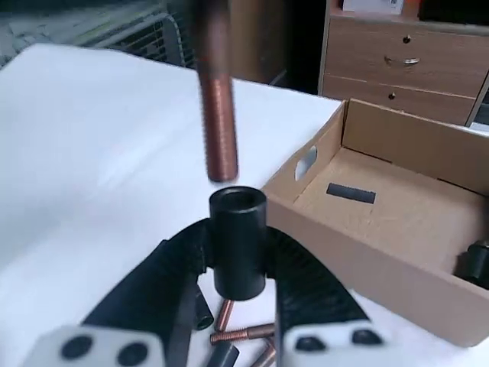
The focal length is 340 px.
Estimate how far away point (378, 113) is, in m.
0.40
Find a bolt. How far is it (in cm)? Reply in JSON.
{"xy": [215, 115], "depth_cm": 10.4}
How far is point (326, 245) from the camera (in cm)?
27.8
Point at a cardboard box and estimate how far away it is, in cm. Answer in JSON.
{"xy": [359, 253], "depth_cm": 26.2}
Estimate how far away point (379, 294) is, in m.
0.28
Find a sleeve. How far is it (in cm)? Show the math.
Position in the image: (238, 241)
Endpoints: (237, 186), (242, 300)
Size in pixels = √((242 - 237)² + (300 - 186)²) = 114 px
True size ≈ 4.4 cm
Depth = focal length · true size / size in pixels = 340 · 4.4 / 114 = 13.1 cm
